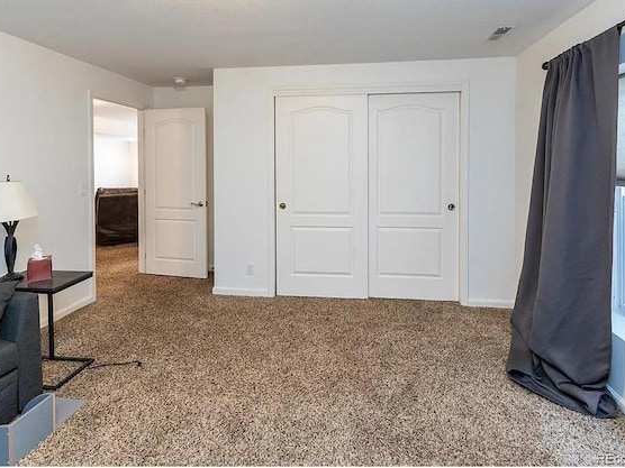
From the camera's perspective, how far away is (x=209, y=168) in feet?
18.4

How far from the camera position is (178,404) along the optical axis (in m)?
2.38

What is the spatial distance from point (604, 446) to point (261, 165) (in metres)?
3.43

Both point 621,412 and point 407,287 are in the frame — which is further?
point 407,287

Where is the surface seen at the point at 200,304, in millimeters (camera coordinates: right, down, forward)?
(-1041, 659, 4338)

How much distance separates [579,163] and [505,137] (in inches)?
69.6

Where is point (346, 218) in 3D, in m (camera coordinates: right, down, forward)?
(0.33, -0.15, 4.54)

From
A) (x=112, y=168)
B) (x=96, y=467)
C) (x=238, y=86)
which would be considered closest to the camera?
(x=96, y=467)

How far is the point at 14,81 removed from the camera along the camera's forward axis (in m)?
3.38

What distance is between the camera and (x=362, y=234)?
178 inches

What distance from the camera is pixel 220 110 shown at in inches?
178

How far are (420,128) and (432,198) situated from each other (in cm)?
66

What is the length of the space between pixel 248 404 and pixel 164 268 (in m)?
3.57

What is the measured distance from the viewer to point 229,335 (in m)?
3.48

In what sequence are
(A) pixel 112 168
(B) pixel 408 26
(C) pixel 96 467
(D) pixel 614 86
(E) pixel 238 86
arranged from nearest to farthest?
(C) pixel 96 467, (D) pixel 614 86, (B) pixel 408 26, (E) pixel 238 86, (A) pixel 112 168

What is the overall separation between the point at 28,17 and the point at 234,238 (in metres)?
2.43

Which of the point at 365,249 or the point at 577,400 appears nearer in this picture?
the point at 577,400

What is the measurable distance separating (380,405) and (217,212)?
279cm

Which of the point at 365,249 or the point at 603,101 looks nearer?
the point at 603,101

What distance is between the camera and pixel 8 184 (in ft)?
9.62

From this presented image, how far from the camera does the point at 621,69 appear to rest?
2.51m

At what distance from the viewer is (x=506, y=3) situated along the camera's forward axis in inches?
110

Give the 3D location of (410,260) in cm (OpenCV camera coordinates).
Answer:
(95, 26, 451)
